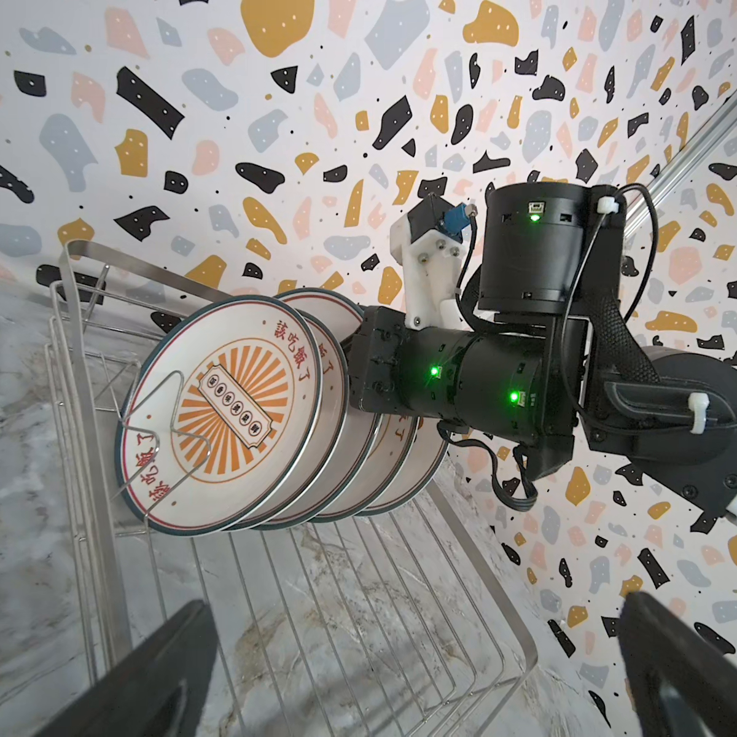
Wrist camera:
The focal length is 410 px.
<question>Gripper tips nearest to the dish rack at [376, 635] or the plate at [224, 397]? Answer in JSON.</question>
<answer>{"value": "plate"}</answer>
